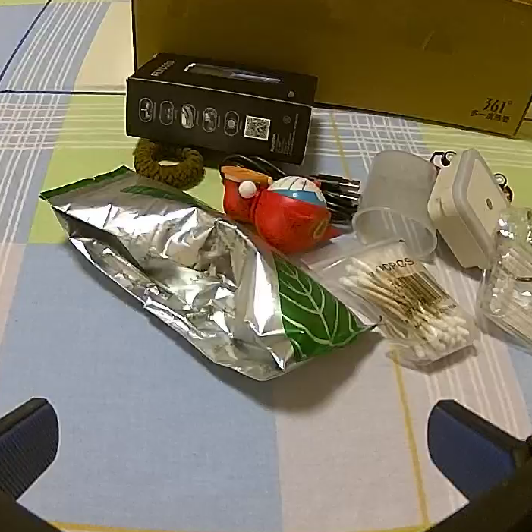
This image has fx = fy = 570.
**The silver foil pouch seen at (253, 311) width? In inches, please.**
2.5 in

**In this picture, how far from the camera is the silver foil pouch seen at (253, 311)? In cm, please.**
27.6 cm

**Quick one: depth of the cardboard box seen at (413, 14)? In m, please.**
0.376 m

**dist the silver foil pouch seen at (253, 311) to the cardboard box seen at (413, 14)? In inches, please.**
10.3 in

